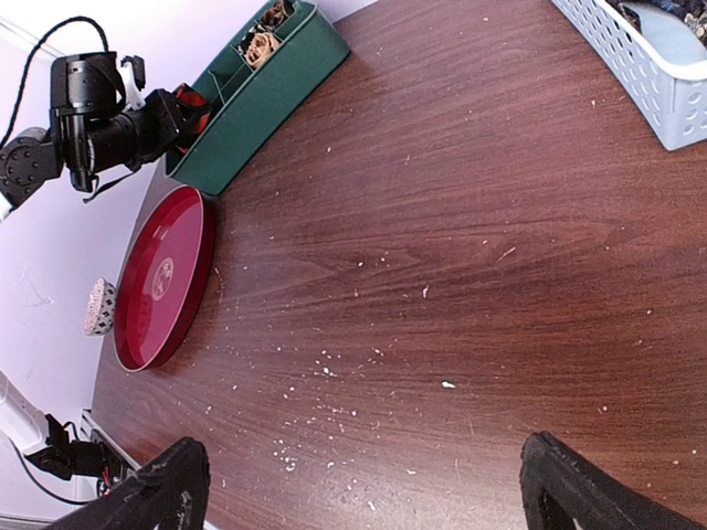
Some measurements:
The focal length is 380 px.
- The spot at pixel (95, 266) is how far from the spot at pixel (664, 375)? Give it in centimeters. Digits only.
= 92.9
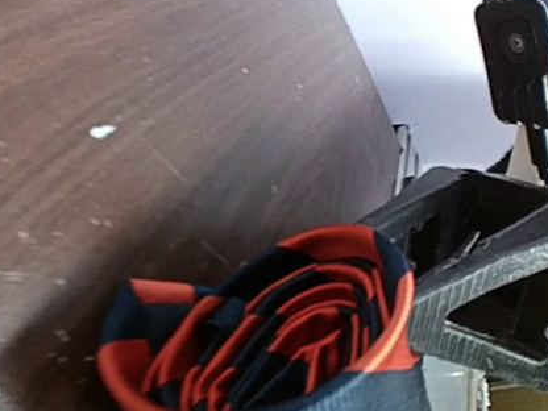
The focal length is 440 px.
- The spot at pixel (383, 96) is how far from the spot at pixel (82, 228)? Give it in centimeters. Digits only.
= 46.5
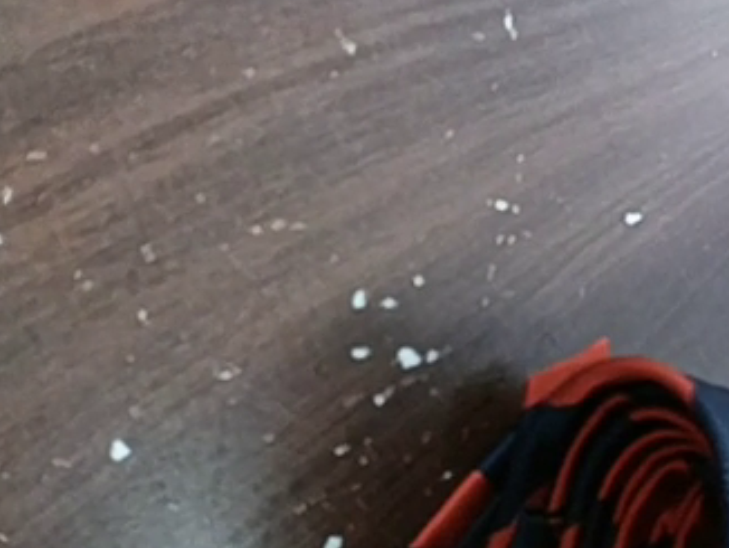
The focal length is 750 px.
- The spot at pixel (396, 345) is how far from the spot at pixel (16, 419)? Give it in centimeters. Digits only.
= 7.4
